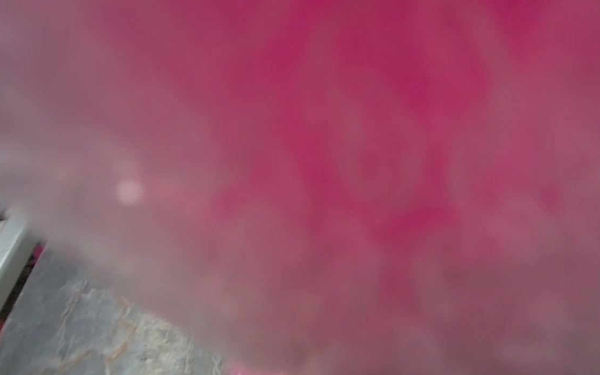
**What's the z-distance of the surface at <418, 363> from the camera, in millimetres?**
91 mm

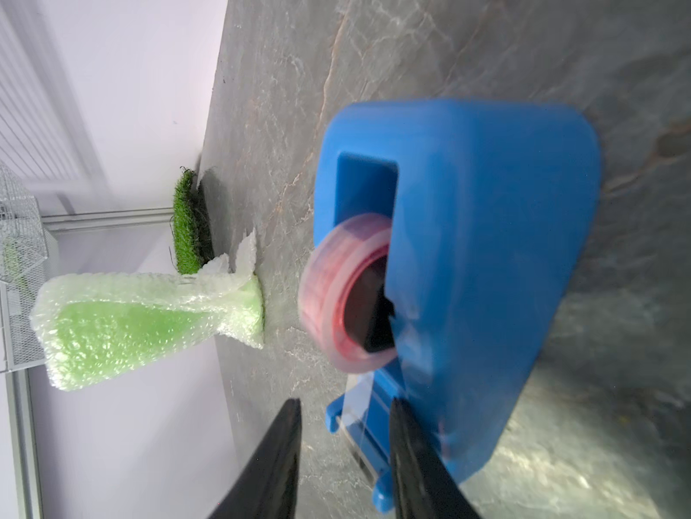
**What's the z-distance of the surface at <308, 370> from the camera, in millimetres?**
246 mm

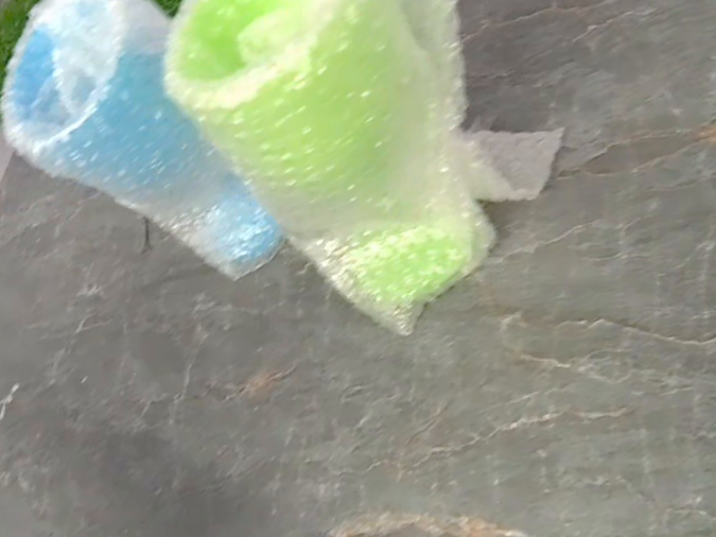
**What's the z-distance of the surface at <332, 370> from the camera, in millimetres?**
413 mm

